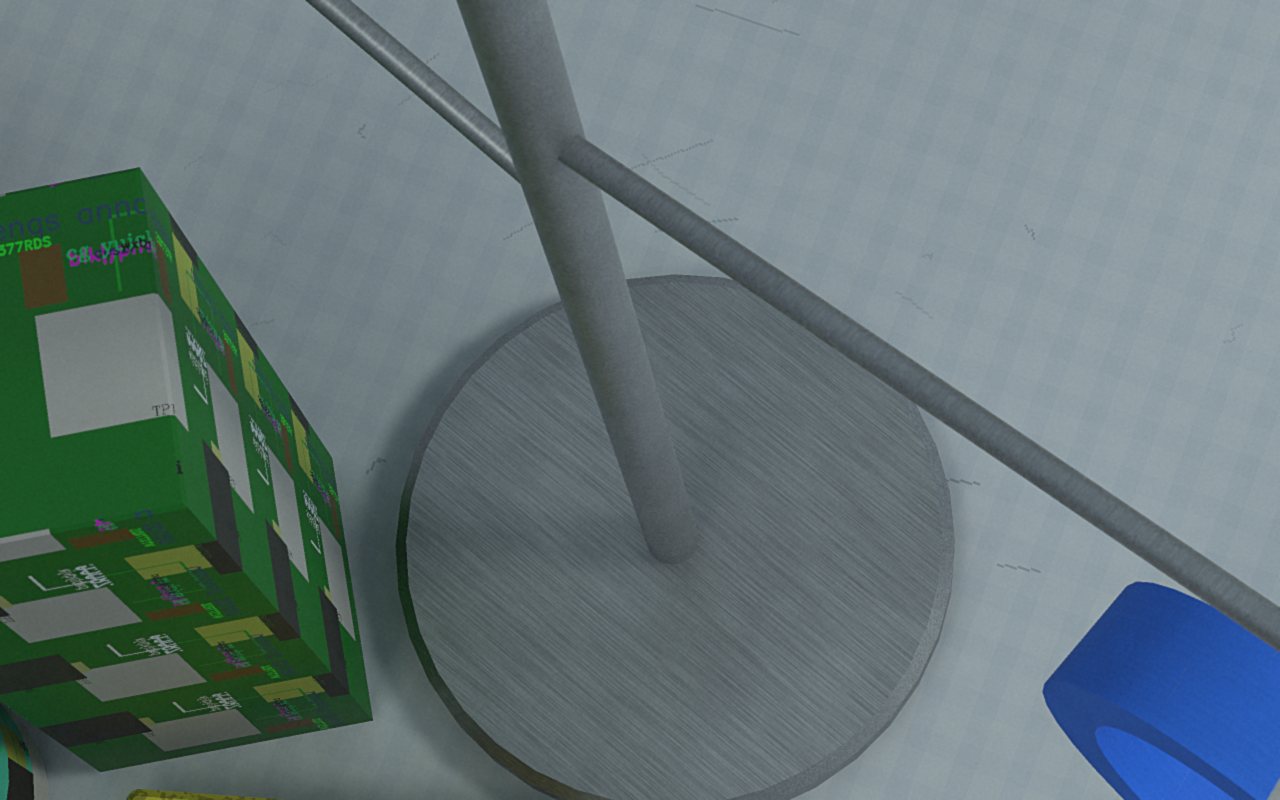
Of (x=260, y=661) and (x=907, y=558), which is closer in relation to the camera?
(x=260, y=661)

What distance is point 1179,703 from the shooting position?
0.600m

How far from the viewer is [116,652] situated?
0.724 meters

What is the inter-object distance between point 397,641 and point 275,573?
0.404 ft

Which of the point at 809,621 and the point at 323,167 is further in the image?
the point at 323,167

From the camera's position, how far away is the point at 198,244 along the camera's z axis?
0.872 m

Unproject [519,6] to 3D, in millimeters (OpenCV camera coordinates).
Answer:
(-17, -56, 491)

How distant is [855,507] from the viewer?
2.710 feet

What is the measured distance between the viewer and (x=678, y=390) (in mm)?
837

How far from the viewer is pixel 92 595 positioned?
0.676m

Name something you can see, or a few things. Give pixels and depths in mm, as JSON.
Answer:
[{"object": "box", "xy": [156, 498], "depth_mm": 628}]

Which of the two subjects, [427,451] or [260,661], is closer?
[260,661]

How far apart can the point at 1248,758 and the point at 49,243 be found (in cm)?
23.7

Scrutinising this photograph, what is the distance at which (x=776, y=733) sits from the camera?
2.667 feet

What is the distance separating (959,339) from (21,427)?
0.288 metres

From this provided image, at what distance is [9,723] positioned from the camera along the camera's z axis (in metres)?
0.818

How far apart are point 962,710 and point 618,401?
17.6 cm

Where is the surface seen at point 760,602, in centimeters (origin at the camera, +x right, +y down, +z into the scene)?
(2.8, 4.8, 82.2)
